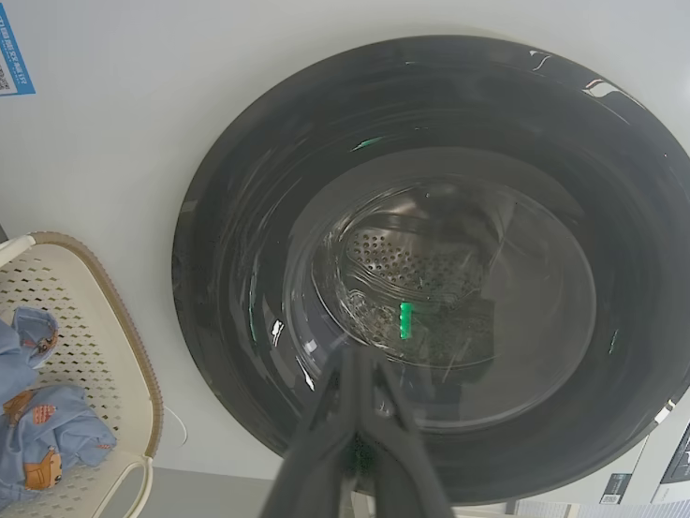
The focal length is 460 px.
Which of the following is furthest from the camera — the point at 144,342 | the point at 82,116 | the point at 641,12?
the point at 144,342

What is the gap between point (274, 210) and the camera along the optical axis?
0.38 meters

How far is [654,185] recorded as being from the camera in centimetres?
30.7

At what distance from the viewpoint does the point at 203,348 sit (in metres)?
0.45

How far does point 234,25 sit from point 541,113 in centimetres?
22.0

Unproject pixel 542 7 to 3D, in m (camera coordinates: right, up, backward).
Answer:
(0.128, 0.163, -0.294)

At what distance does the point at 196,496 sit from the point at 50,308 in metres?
0.56

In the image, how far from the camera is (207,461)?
0.62 m

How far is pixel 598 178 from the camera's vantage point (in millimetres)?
321

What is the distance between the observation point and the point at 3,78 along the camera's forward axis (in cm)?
37.7

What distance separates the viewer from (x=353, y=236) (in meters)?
0.44

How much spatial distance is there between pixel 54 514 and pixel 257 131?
42.2cm

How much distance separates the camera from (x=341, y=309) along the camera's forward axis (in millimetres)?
493

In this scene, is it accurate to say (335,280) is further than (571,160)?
Yes

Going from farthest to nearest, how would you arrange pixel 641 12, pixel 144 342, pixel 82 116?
pixel 144 342 → pixel 82 116 → pixel 641 12

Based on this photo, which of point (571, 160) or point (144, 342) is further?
point (144, 342)

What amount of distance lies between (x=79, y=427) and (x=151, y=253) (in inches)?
7.40

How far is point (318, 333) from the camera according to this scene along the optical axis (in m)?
0.49

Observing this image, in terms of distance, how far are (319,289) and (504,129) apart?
24.1cm

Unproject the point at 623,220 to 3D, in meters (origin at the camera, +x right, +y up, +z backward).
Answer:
(0.208, 0.029, -0.333)

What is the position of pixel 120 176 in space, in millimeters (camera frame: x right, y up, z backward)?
(-193, 70, -407)

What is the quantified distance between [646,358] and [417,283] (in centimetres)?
21.3
